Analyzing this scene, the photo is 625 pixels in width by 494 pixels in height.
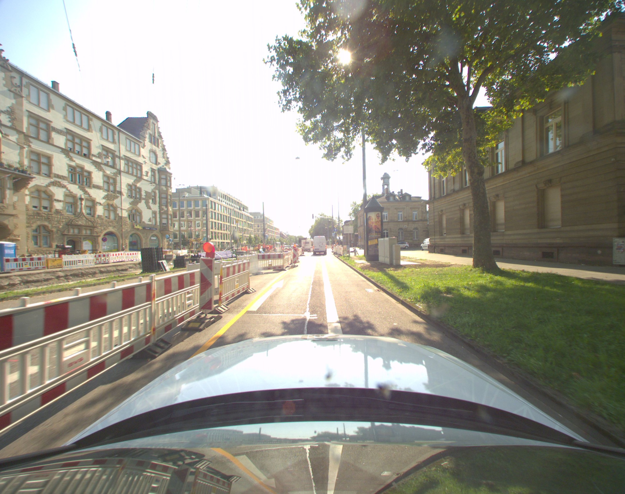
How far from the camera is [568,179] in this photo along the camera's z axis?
11.2m

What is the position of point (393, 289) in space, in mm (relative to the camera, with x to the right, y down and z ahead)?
(2369, 1319, 7188)

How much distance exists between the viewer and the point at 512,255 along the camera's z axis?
47.7 feet

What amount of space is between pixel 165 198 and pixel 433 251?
145ft

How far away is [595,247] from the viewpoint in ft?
33.4

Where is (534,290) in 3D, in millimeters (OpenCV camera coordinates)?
(5175, 1051, 5566)

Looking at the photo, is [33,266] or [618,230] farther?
[33,266]

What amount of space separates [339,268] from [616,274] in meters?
10.9

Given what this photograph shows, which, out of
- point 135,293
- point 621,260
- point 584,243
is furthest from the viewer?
point 584,243

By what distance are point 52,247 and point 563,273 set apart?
39940 millimetres

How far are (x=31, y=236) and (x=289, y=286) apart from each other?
1212 inches

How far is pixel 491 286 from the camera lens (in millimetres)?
6415

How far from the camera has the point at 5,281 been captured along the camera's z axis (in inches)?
482

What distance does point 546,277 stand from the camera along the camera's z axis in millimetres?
6692

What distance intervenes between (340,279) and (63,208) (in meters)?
33.6

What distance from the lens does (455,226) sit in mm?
20532

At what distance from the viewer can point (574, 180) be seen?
35.8 feet

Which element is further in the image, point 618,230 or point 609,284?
point 618,230

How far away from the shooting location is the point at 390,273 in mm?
10221

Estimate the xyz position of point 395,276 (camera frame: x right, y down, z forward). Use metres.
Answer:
(3.22, 1.24, 9.56)

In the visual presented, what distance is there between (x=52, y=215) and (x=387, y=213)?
5211cm

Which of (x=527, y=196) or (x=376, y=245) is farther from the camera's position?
(x=376, y=245)

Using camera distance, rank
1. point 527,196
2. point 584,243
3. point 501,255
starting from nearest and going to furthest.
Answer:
point 584,243, point 527,196, point 501,255
